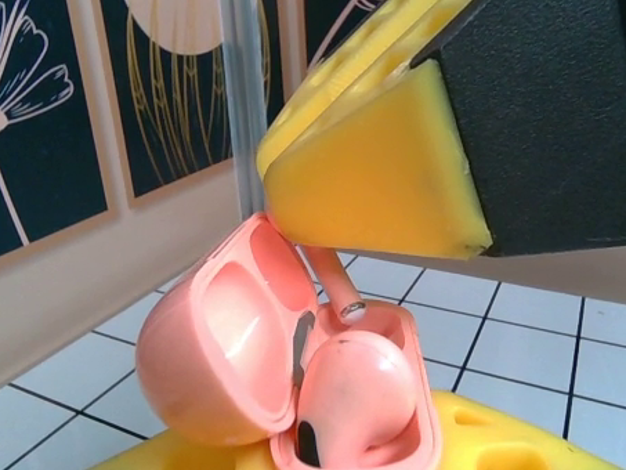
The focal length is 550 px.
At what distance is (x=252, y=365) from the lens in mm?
69

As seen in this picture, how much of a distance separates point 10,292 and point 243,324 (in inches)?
23.18

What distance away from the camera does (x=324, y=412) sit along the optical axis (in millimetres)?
66

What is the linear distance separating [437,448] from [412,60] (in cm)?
5.7

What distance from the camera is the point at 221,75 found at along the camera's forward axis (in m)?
0.818

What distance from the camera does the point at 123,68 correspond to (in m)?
0.659

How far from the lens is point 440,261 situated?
74.7 centimetres

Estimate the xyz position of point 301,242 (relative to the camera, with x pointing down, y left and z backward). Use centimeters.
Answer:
(0.1, 0.2, -10.4)

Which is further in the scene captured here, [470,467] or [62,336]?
[62,336]

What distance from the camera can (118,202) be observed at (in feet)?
2.246

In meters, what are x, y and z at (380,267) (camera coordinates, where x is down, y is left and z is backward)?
(0.044, -0.093, -0.740)

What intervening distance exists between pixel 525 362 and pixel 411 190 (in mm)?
505

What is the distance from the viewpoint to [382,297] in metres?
0.666

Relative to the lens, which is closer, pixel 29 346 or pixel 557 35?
pixel 557 35

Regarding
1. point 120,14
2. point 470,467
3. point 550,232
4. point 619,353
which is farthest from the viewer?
point 120,14

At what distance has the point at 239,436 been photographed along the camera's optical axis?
6.4cm

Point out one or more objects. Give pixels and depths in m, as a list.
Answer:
- lid (207,343): 0.060 m
